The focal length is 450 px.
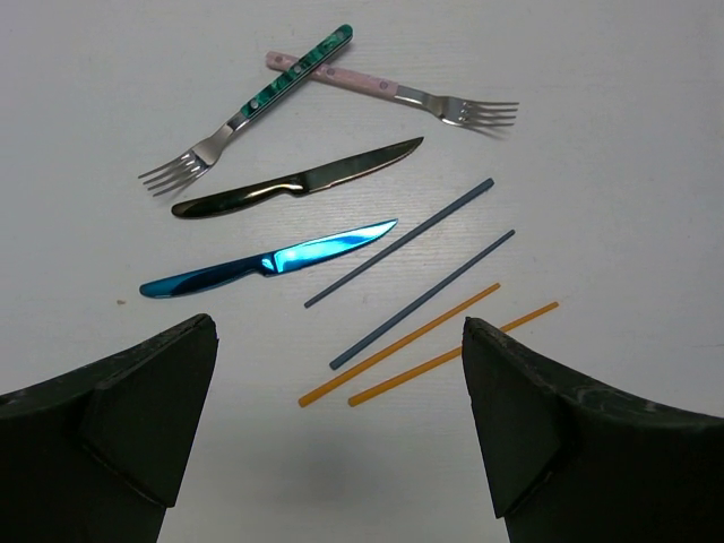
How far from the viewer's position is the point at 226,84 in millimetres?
380

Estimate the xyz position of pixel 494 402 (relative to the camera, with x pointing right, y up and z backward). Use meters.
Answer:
(0.036, -0.032, -0.113)

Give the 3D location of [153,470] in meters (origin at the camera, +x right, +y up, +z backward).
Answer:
(-0.047, -0.046, -0.104)

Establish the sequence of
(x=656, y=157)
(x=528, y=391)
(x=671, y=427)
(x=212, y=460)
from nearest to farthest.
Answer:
(x=671, y=427)
(x=528, y=391)
(x=212, y=460)
(x=656, y=157)

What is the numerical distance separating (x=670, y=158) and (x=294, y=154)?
32.3 centimetres

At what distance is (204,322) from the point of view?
140mm

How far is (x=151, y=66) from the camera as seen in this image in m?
0.38

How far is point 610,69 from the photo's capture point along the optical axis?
0.39 metres

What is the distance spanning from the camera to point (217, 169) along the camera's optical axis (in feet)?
1.23

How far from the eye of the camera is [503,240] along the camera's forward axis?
36.9 cm

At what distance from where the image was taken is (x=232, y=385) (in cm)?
35.7

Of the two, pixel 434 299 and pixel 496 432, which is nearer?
pixel 496 432

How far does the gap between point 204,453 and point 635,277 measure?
1.252 feet

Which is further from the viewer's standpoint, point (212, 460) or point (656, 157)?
point (656, 157)

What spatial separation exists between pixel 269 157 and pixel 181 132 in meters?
0.08

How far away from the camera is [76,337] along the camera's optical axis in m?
0.36

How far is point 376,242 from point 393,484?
0.638 feet
